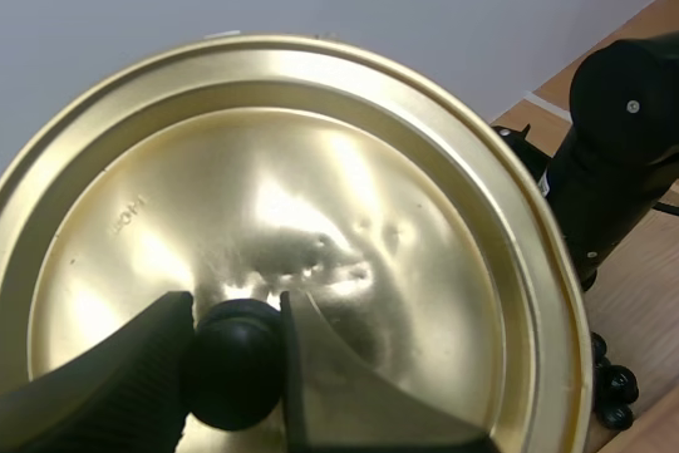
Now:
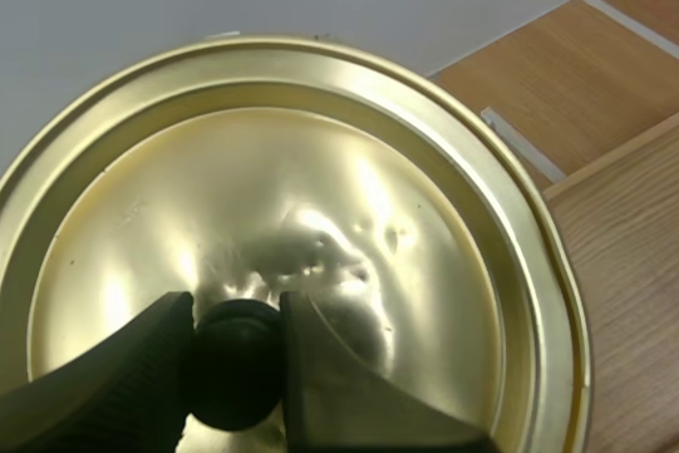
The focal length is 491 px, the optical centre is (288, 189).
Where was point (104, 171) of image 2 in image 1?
moved
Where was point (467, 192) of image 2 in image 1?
moved
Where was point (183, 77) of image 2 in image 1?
moved
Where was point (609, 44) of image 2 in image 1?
[552, 133]
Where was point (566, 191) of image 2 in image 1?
hidden
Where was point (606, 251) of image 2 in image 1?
hidden
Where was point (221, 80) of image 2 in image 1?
moved
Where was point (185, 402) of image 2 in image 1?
on the gripper
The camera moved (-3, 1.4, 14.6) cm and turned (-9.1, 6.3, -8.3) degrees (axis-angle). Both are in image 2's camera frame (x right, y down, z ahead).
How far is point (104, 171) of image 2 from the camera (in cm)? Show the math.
Same point in image 1: it moved, so can't triangulate
Depth ≈ 14.7 cm
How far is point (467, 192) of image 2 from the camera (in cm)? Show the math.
Same point in image 1: it moved, so can't triangulate
Depth ≈ 13.2 cm
